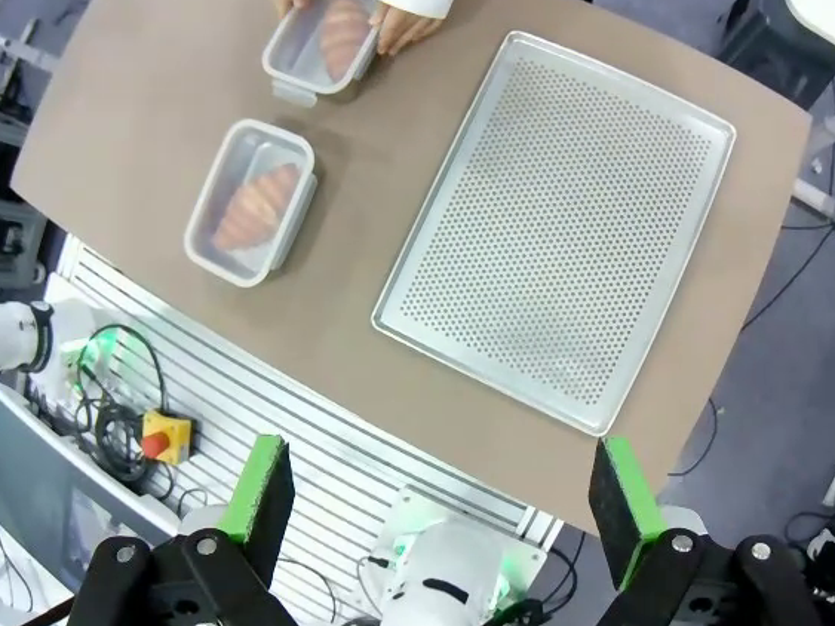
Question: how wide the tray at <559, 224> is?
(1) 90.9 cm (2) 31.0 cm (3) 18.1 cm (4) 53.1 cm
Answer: 2

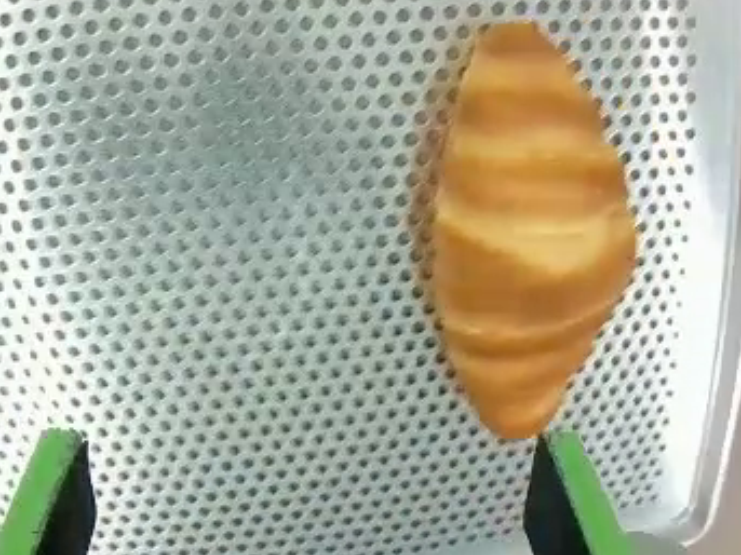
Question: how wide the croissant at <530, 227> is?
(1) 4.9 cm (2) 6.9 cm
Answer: 2

